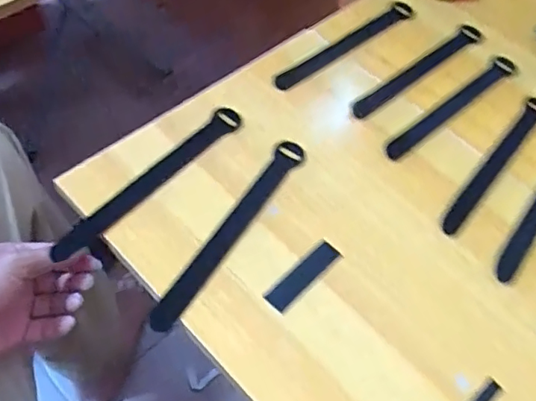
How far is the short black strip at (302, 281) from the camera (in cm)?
40.8
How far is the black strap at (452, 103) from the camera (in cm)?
51.9
